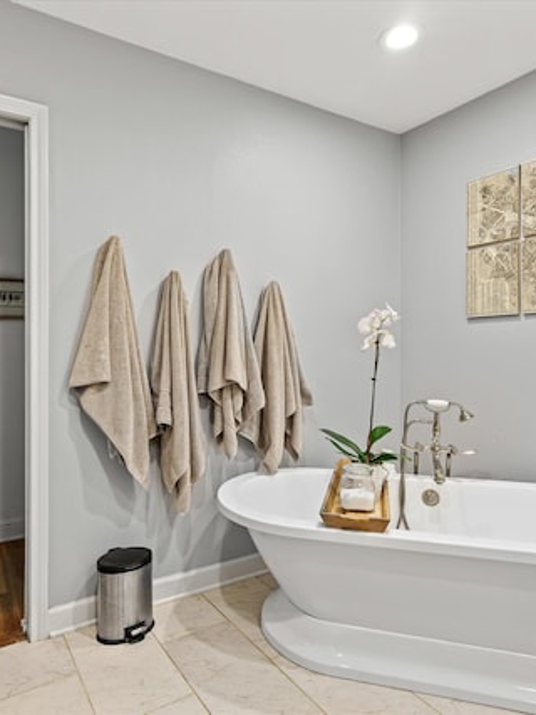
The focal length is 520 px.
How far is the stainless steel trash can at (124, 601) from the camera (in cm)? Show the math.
Opposite edges: (122, 547), (125, 643)
Real span: about 37.5 cm
Span in pixels = sqrt((125 - 122)^2 + (643 - 547)^2) = 96 px
Distance from the camera = focal length * real span / span in pixels = 520 * 37.5 / 96 = 203.1 cm
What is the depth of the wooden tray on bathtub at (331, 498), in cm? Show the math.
Opposite edges: (345, 458), (345, 530)
Real span: about 24.0 cm
Span in pixels = 530 - 458 = 72 px
Distance from the camera = focal length * real span / span in pixels = 520 * 24.0 / 72 = 173.3 cm
